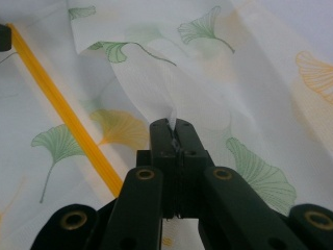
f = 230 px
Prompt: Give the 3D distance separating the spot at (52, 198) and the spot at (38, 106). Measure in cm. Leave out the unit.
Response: 8.4

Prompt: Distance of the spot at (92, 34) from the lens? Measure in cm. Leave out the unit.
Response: 23.0

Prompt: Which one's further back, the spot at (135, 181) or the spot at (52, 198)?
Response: spot at (52, 198)

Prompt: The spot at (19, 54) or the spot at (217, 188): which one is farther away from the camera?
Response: spot at (19, 54)

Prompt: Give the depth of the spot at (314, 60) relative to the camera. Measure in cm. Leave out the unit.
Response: 20.4

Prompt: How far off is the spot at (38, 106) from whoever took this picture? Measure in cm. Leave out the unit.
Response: 19.1

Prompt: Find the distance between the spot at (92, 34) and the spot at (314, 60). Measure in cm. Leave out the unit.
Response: 21.0

